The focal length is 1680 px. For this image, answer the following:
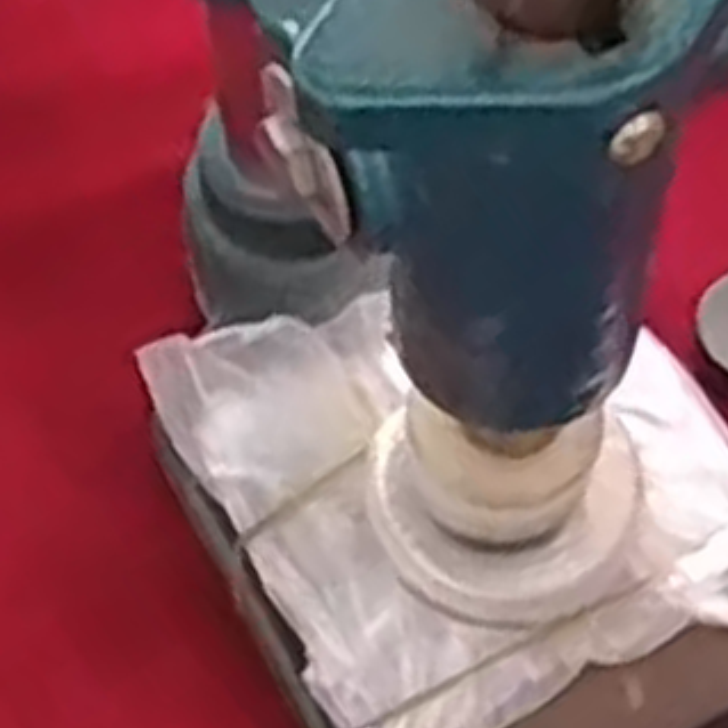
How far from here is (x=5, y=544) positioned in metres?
0.403

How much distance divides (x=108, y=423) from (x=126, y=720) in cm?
7.4

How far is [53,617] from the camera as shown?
1.304ft

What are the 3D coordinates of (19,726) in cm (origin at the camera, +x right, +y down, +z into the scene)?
(-8.0, 8.4, 38.4)

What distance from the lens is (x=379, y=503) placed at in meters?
0.366

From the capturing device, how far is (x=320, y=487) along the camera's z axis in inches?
15.04

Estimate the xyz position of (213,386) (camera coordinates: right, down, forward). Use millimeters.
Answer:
(-34, 5, 379)

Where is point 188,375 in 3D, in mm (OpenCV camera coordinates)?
(-40, 3, 378)

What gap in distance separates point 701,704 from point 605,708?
0.021 metres

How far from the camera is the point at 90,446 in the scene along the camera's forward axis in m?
0.413

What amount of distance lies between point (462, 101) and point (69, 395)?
222 mm

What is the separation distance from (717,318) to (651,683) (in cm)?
10.7

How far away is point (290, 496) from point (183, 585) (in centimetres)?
4.0

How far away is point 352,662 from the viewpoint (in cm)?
36.2

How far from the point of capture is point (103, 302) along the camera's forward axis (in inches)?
16.82

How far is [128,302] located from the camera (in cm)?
42.7

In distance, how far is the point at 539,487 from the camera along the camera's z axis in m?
0.328
